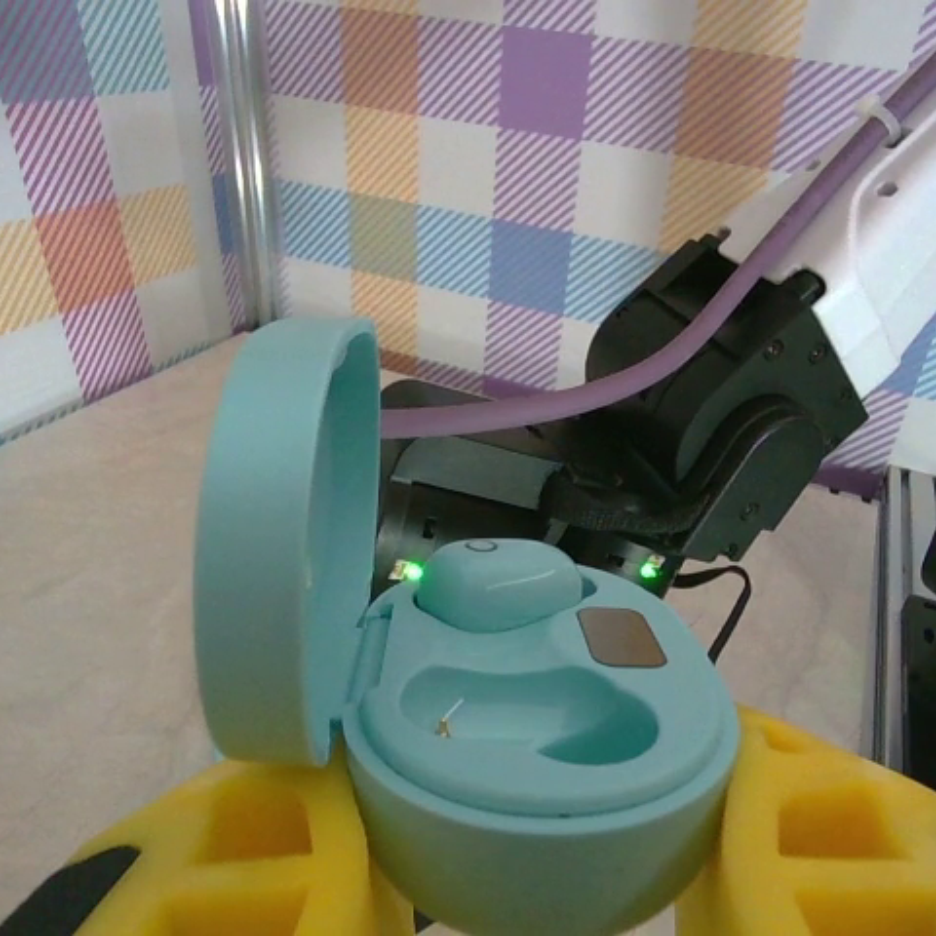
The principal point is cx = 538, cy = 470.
Operator: Taking the camera as the origin, where is the lid? Express it as x, y, z in metres along x forward, y left, z up.
Robot: (0.052, 0.017, -0.002)
Operator: Hey, could you tell me where the earbud sits relative to the gripper camera? Give me x, y, z in metres, with the axes defined as x forward, y left, z up.
Robot: (0.088, 0.006, -0.013)
